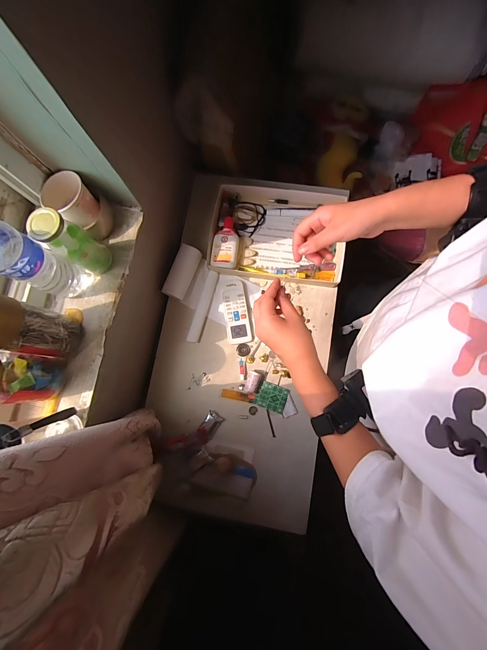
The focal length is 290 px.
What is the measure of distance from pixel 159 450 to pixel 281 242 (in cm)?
54.5

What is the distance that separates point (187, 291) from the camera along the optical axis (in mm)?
692

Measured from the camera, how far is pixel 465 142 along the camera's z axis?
36.05 inches

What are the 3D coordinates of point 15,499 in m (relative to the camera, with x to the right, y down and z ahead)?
(-0.183, 0.140, 0.232)

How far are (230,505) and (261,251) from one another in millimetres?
573

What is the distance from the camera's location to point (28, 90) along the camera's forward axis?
0.329 meters

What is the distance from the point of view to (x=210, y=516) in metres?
0.612

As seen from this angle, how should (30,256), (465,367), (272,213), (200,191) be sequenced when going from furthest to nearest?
(200,191) → (272,213) → (30,256) → (465,367)

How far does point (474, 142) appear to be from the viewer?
0.896 metres

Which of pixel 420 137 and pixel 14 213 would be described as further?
pixel 420 137

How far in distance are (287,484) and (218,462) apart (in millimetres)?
152

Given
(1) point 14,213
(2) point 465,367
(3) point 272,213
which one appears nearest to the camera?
(2) point 465,367

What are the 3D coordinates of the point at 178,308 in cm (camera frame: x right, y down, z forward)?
(-15.8, -3.9, 69.8)

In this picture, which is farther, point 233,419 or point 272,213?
point 272,213

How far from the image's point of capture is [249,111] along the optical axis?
954 millimetres

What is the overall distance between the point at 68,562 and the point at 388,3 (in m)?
1.293

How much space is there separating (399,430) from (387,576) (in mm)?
128

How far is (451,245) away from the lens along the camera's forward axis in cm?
33.2

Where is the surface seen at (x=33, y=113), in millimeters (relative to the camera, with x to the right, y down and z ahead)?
(-261, -263, 361)

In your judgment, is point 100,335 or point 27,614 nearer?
point 27,614

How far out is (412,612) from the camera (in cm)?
23.8

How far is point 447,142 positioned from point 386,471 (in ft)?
3.688

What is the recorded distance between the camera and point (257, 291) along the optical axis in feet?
2.257
